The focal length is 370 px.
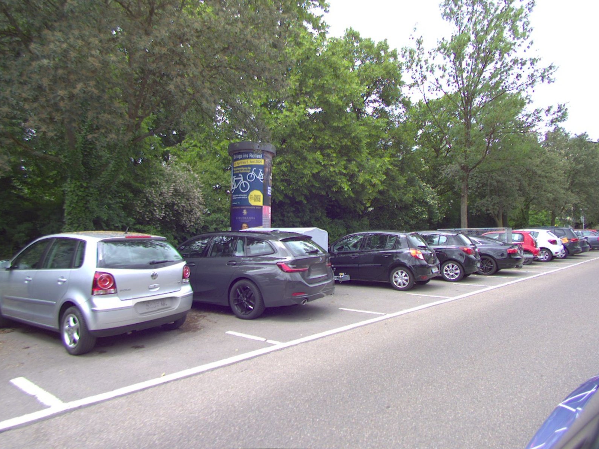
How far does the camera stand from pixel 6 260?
16.8 ft

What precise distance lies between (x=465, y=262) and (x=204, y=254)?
25.6 feet

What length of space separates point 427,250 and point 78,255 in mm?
7832

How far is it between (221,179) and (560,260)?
52.8 ft

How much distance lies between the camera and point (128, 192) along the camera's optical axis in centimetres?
1463

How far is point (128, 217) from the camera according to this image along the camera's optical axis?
46.7 feet

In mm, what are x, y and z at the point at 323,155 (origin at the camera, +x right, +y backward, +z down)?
(1218, -19274, -3433)

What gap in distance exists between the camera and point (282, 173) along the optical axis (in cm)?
2001

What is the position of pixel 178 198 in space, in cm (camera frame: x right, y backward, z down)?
(-511, -1528, -103)

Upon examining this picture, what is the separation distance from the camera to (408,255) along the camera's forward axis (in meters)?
9.35

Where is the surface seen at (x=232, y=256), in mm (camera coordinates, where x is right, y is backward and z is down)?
(-1181, -6451, 532)

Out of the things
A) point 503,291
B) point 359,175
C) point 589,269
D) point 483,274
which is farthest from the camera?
point 359,175

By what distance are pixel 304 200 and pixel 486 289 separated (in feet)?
37.6

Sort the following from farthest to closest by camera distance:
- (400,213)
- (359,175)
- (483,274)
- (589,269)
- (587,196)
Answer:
(587,196) > (400,213) > (359,175) > (589,269) > (483,274)

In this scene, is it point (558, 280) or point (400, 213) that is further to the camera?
point (400, 213)

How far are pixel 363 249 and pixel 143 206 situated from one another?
9.48 metres

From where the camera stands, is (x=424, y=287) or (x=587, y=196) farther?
(x=587, y=196)

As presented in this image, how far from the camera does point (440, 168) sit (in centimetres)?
3376

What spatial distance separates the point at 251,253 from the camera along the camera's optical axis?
6.31m

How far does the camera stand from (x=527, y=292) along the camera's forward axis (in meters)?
8.91

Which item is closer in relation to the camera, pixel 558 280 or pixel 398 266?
pixel 398 266

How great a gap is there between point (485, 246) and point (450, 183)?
22032 mm

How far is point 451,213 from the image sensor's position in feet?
111
